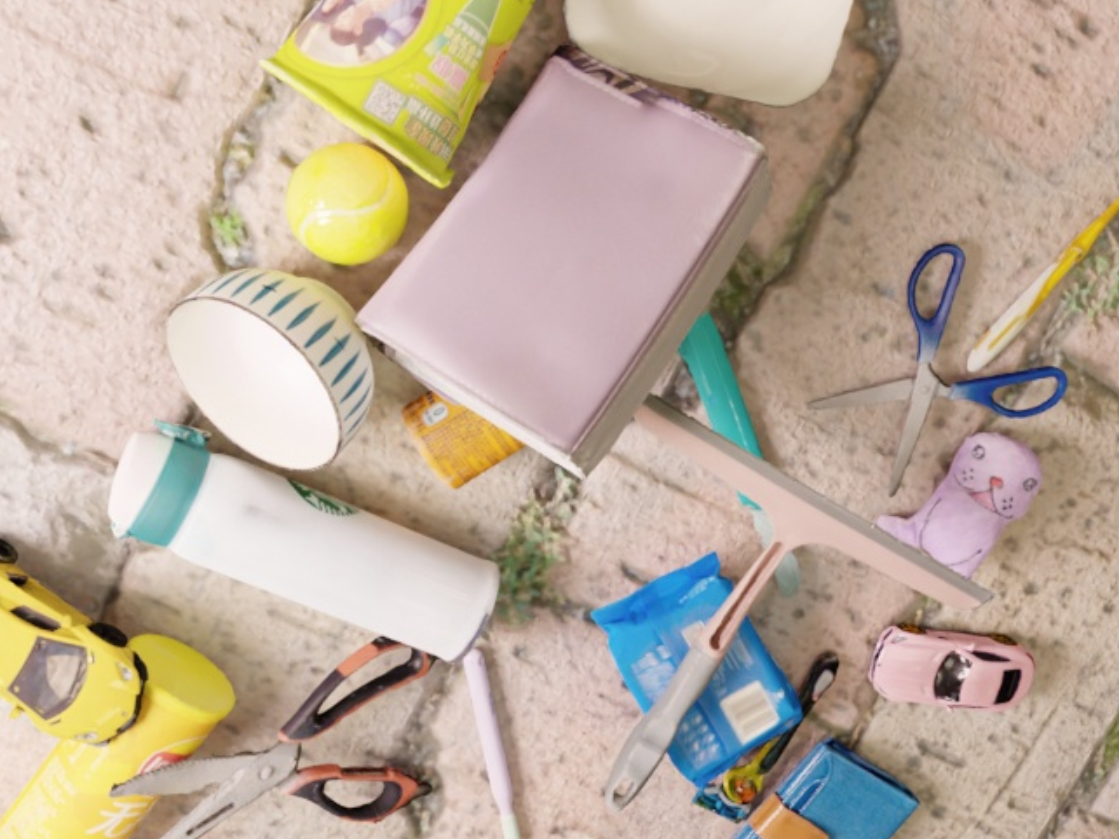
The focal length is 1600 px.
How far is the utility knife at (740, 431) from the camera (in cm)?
101.9
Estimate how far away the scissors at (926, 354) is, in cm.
102.7
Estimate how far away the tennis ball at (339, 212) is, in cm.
87.1
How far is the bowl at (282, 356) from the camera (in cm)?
88.2
